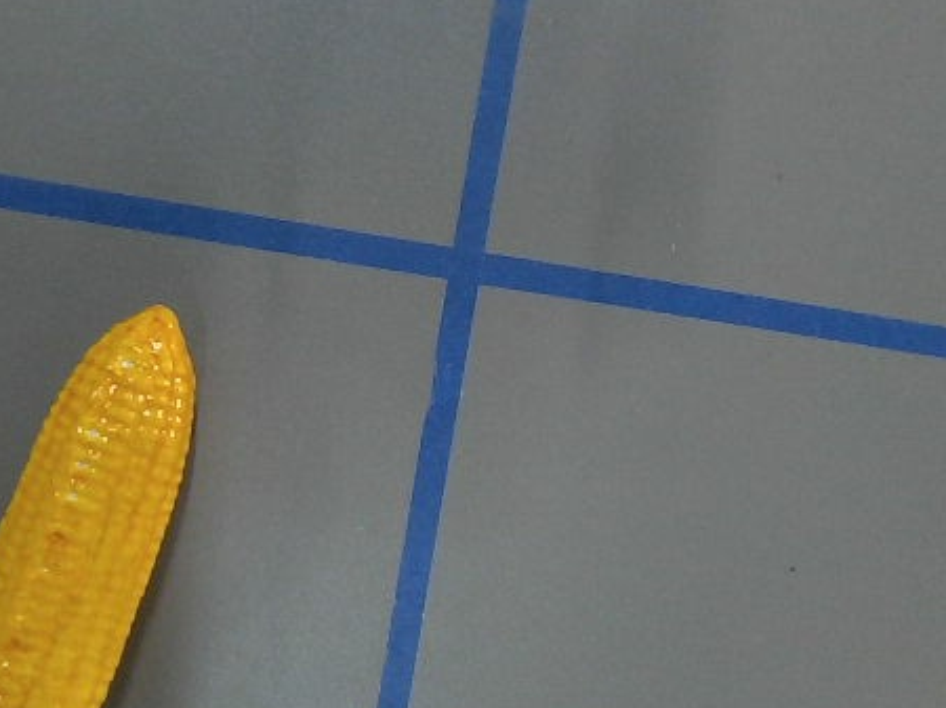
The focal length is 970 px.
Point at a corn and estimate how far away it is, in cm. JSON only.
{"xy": [51, 606], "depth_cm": 26.0}
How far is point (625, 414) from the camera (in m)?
0.31
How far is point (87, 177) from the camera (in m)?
0.29
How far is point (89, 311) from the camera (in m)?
0.30
